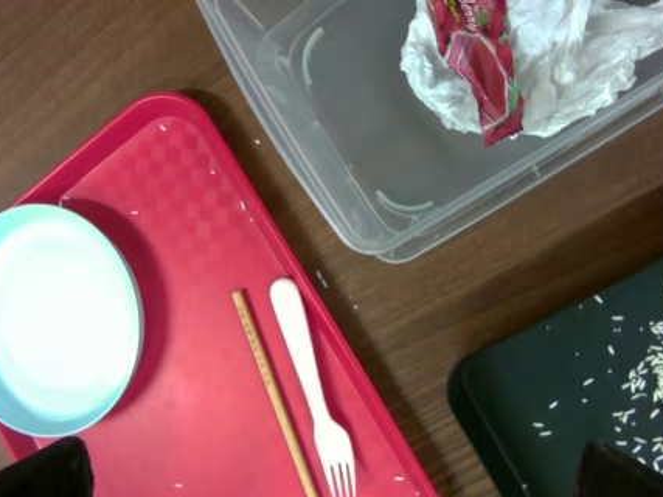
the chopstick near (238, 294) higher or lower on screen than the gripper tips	higher
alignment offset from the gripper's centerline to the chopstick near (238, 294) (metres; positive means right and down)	[-0.071, 0.094]
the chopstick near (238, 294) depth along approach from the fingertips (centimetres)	26.1
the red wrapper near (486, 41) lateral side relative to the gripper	right
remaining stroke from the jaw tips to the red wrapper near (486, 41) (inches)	9.9
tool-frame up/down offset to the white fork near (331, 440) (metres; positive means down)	0.181
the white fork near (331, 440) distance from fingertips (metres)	0.273
